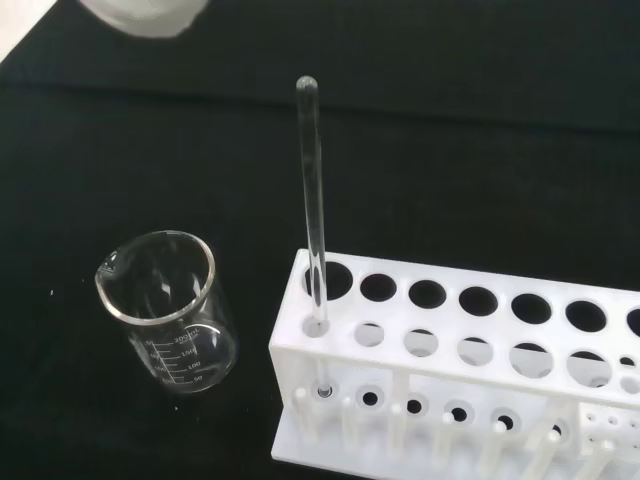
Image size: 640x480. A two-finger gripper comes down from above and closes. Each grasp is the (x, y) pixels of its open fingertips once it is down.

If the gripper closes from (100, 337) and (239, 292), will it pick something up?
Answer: Yes

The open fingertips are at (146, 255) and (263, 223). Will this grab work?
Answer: No

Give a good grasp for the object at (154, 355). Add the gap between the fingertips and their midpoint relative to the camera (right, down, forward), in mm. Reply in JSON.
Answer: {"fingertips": [[99, 335], [236, 271]], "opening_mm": 90, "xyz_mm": [-95, 39, 381]}

